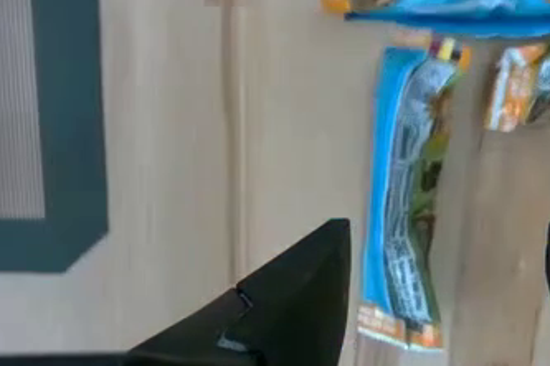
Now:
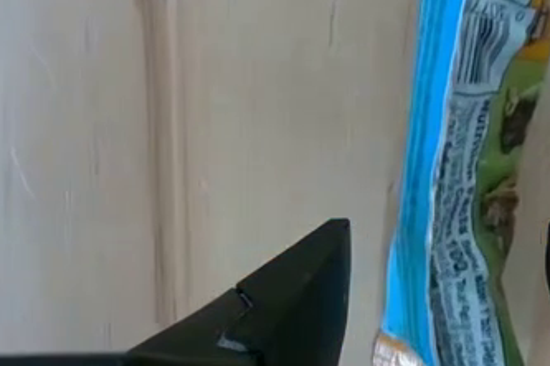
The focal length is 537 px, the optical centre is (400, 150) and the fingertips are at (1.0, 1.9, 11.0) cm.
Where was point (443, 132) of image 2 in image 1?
[387, 182]
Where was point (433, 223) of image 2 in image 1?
[383, 230]
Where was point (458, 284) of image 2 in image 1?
[399, 263]
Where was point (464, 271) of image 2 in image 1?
[402, 256]
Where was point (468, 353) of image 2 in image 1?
[407, 303]
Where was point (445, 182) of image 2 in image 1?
[389, 208]
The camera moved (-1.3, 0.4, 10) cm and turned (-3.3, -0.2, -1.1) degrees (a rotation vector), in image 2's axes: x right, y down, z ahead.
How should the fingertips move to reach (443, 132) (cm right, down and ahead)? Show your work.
In image 1: (387, 182)
Lens distortion: small
Corrected for the turn = (387, 182) rotated by (3.3, 0.2, 1.1) degrees = (389, 151)
Disparity in x = 389 − 443 = -54 px
Pixels from centre = 389 − 400 = -11 px
Depth = (focal length × move right − pixels from centre × move ahead) ÷ disparity = (537 × (-1.3) − (-11) × 10) ÷ (-54) = (-698.1 − (-110)) ÷ (-54) = -588.1 ÷ (-54) = 10.9 cm
Right of the camera = (x − centre x) × depth ÷ focal length = (443 − 400) × 10.9 ÷ 537 = 0.9 cm
Down from the camera = (y − centre y) × depth ÷ focal length = (132 − 150) × 10.9 ÷ 537 = -0.4 cm
From the fingertips = (right, down, depth) − fingertips = (0.9, -0.4, 10.9) − (1.0, 1.9, 11.0) = (-0.1, -2.3, -0.1) cm
Would the fingertips close on that exact spot? no
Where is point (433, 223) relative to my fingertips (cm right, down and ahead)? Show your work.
In image 1: (383, 230)
Lens distortion: small
Corrected for the turn = (383, 230) rotated by (3.3, 0.2, 1.1) degrees = (384, 198)
Disparity in x = 384 − 433 = -49 px
Pixels from centre = 384 − 400 = -16 px
Depth = (focal length × move right − pixels from centre × move ahead) ÷ disparity = (537 × (-1.3) − (-16) × 10) ÷ (-49) = (-698.1 − (-160)) ÷ (-49) = -538.1 ÷ (-49) = 11.0 cm
Right of the camera = (x − centre x) × depth ÷ focal length = (433 − 400) × 11.0 ÷ 537 = 0.7 cm
Down from the camera = (y − centre y) × depth ÷ focal length = (223 − 150) × 11.0 ÷ 537 = 1.5 cm
From the fingertips = (right, down, depth) − fingertips = (0.7, 1.5, 11.0) − (1.0, 1.9, 11.0) = (-0.3, -0.4, 0.0) cm
Would the fingertips close on that exact spot? yes
